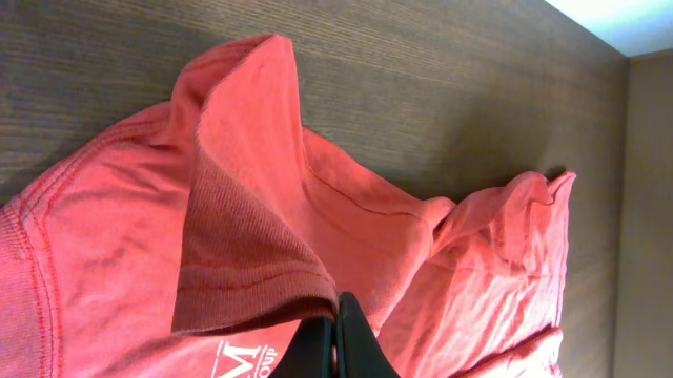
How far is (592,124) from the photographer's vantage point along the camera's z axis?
1.989 feet

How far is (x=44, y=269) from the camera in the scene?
0.157 m

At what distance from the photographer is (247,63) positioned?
0.183 metres

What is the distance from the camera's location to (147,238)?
0.183 m

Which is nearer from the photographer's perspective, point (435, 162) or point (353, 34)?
point (353, 34)

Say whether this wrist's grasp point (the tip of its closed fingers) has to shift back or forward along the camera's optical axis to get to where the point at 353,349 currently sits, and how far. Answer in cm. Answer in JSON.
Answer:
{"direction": "back", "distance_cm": 3.2}

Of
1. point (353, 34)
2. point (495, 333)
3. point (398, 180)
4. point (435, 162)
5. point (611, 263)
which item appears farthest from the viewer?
point (611, 263)

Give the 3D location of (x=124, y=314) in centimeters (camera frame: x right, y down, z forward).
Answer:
(-11.2, 6.6, 17.7)

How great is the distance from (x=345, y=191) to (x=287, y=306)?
0.176 metres

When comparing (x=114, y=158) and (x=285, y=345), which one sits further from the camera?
(x=285, y=345)

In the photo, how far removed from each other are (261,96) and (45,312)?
14.9 cm

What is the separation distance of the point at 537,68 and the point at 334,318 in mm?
508

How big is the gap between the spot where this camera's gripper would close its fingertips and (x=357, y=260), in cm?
17.6

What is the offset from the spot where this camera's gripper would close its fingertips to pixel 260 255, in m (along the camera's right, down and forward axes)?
(-0.022, -0.014, 0.004)

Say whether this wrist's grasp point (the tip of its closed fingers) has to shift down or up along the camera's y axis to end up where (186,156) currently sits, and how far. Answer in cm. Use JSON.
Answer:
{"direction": "up", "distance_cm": 5.2}

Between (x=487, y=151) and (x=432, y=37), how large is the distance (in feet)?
0.482

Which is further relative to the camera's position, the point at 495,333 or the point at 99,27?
the point at 495,333

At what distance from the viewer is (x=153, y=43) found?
18.1 centimetres

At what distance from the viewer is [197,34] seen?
7.66 inches

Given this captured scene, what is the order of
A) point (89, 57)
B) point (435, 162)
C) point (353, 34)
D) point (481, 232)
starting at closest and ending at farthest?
1. point (89, 57)
2. point (353, 34)
3. point (435, 162)
4. point (481, 232)

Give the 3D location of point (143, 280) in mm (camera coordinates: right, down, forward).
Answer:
(-104, 49, 182)

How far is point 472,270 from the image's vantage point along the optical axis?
1.255 ft

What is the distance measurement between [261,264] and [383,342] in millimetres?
241

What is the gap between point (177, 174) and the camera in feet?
0.621

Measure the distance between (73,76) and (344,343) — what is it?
181 millimetres

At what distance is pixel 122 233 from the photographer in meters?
0.175

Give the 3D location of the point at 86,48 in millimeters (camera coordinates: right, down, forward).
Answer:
(-122, -69, 164)
